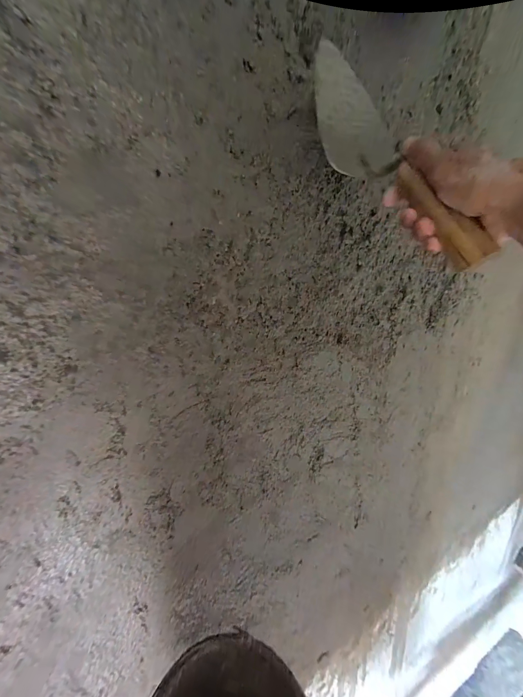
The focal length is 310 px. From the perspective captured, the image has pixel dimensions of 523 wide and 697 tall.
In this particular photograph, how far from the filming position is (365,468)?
0.66m

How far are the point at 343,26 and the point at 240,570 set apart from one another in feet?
2.63

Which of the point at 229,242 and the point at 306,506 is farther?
the point at 306,506

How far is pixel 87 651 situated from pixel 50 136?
644 millimetres

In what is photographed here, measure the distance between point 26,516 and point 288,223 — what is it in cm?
46.0

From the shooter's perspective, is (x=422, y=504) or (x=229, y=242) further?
(x=422, y=504)

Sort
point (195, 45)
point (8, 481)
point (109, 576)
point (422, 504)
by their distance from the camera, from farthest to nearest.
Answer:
point (422, 504) > point (109, 576) > point (8, 481) > point (195, 45)

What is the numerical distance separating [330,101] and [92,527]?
1.915 ft

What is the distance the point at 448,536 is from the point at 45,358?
50.75 inches

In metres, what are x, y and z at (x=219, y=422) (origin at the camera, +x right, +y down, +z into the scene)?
(-0.059, 0.103, 0.433)

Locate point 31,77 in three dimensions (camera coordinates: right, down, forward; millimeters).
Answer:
(-182, -214, 245)

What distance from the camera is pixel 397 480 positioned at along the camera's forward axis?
0.74m

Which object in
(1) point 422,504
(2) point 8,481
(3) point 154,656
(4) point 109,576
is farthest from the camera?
(1) point 422,504

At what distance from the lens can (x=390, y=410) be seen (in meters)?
0.64

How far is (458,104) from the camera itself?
1.596 feet

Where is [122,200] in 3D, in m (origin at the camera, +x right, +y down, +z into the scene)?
(-0.133, -0.141, 0.297)

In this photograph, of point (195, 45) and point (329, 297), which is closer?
point (195, 45)

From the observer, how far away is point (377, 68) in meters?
0.39

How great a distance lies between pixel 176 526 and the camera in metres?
0.45

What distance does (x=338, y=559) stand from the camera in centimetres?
71.9

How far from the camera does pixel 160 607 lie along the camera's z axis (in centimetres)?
48.9

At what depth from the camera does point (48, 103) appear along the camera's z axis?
0.836 feet

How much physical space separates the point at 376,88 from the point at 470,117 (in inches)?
8.76
